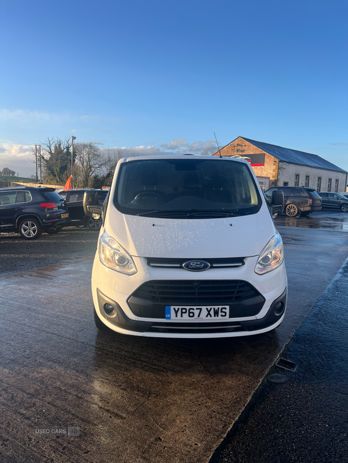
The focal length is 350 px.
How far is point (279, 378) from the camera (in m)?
2.855
